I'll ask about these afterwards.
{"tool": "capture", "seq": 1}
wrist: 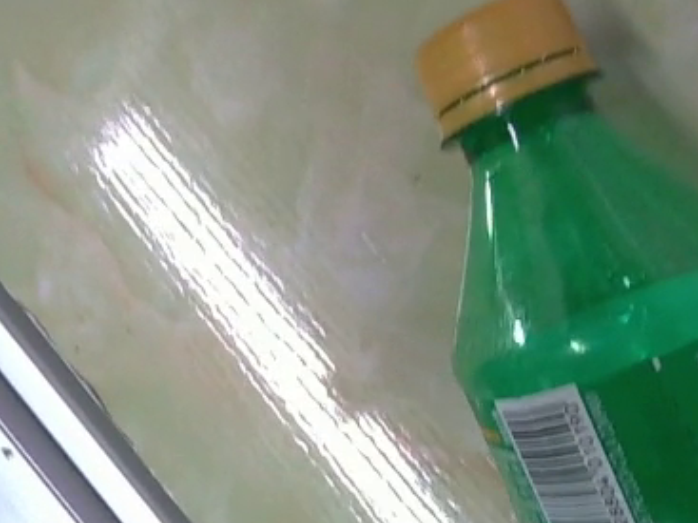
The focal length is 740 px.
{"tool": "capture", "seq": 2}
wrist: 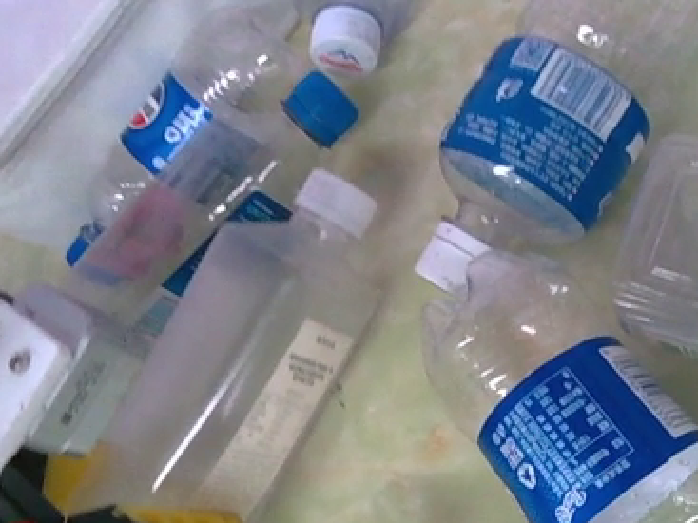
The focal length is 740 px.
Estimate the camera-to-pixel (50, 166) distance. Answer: approx. 40.6 cm
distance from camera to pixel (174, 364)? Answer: approx. 30.2 cm
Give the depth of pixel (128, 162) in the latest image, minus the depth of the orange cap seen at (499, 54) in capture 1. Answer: 26.0 cm
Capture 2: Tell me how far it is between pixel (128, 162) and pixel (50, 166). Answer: approx. 5.0 cm
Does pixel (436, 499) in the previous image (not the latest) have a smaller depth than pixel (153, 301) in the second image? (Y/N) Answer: Y
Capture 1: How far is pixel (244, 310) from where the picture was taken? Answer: approx. 18.2 cm
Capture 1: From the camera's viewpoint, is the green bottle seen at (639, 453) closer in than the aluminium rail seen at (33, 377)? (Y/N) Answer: Y
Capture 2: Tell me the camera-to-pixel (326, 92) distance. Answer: approx. 33.6 cm
